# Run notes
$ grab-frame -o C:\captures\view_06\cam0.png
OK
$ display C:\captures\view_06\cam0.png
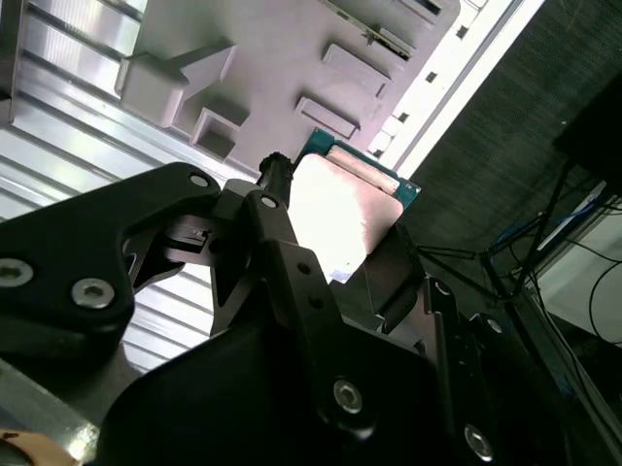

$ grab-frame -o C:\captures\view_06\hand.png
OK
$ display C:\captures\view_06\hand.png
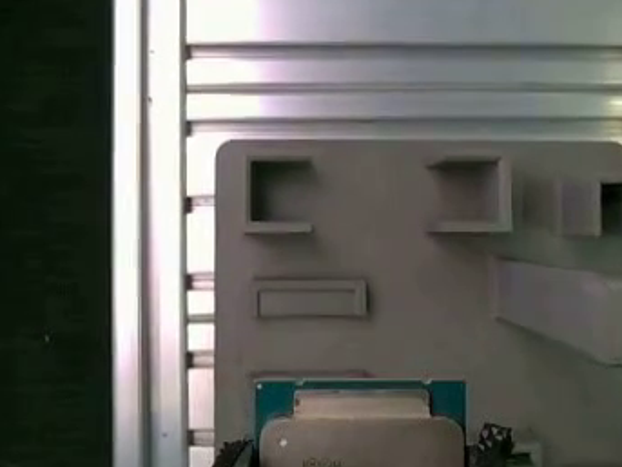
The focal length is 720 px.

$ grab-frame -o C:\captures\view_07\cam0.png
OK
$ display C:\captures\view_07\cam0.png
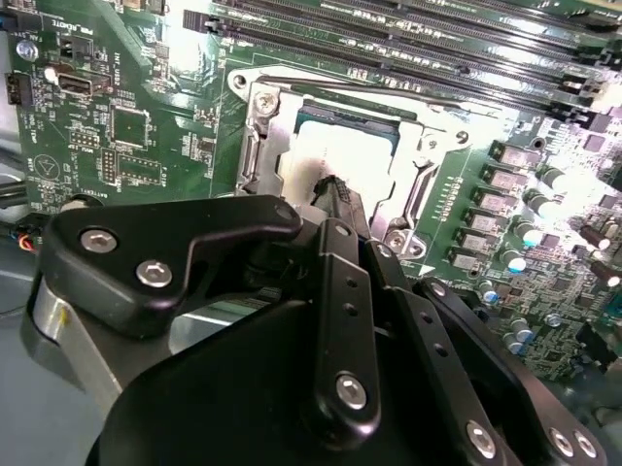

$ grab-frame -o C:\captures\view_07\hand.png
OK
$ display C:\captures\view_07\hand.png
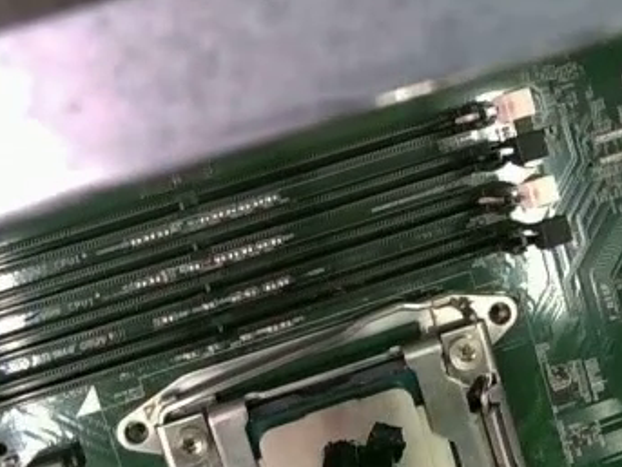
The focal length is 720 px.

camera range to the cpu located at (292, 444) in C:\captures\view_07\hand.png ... 17.5 cm
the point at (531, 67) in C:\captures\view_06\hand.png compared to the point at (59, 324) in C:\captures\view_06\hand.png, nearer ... The point at (531, 67) in C:\captures\view_06\hand.png
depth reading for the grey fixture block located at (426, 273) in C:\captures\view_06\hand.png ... 37.1 cm
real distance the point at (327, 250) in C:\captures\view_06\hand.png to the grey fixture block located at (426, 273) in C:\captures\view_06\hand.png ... 5.3 cm
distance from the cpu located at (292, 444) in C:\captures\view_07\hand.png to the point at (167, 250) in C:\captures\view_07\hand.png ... 5.5 cm
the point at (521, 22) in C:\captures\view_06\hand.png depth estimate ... 37.8 cm
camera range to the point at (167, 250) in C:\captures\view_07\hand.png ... 17.5 cm
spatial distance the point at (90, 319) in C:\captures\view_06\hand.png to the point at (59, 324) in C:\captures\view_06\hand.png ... 5.1 cm
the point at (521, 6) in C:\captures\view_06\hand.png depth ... 37.8 cm
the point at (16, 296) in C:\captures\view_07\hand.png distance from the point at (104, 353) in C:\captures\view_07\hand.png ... 2.5 cm
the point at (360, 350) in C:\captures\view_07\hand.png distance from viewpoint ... 17.9 cm
